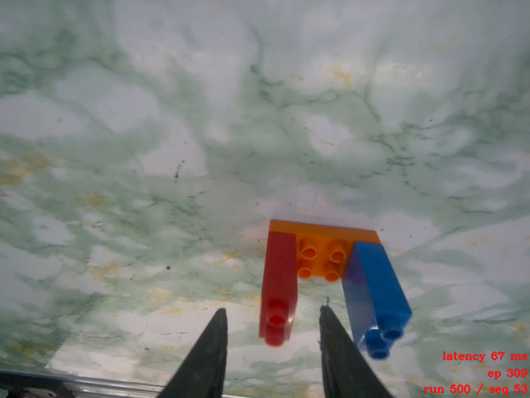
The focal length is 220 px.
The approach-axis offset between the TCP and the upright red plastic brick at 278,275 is 14mm.
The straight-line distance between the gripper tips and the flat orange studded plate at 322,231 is 51mm.
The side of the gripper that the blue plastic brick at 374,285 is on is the right.
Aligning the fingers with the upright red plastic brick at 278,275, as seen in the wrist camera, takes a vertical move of 11mm up.
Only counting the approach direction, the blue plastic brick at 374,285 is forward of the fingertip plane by 11mm.
